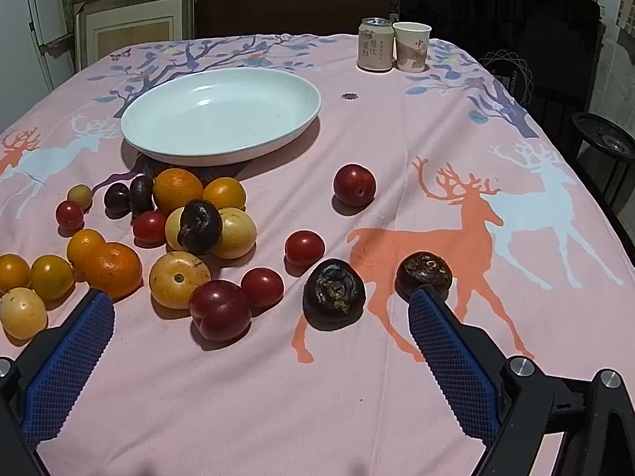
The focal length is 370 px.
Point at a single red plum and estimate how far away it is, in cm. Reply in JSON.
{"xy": [354, 185], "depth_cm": 31.8}
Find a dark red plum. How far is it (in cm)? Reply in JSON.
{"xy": [220, 310], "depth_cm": 21.9}
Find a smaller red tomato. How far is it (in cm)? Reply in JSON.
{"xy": [262, 288], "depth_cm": 24.4}
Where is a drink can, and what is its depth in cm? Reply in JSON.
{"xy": [376, 53], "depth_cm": 59.4}
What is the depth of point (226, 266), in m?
0.288
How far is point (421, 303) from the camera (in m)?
0.101
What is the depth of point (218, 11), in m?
1.456
